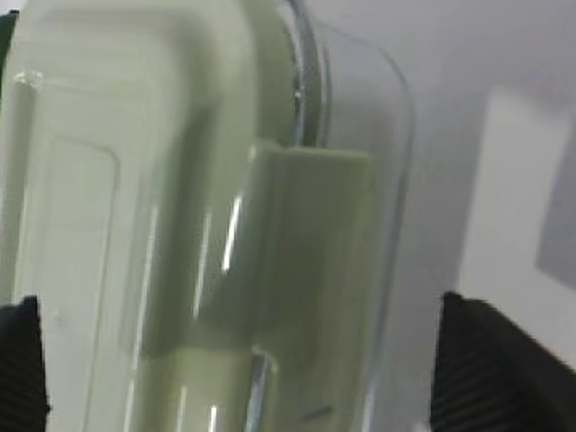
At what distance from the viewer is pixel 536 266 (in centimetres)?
15.6

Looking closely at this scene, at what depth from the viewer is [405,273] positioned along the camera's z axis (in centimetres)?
17.9

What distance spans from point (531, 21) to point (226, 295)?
8.1 centimetres

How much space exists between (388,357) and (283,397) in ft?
0.177

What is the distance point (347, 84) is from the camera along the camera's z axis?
0.596 feet

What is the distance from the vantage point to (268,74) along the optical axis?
125 mm

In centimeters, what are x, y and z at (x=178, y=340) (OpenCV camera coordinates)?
(-1.9, 2.1, 13.5)

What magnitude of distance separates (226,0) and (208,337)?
0.183ft

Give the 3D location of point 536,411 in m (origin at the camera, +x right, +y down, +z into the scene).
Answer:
(0.027, 0.021, 0.089)

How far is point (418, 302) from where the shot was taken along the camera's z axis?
0.177 meters

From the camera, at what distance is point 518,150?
0.159 metres

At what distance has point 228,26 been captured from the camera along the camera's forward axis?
12.7cm

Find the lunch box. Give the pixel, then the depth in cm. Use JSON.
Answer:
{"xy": [192, 247], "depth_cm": 13.2}

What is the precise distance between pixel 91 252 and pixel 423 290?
0.237ft

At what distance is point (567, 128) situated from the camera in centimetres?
15.2

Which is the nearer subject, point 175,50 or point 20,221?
point 175,50

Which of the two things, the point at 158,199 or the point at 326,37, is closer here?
the point at 158,199
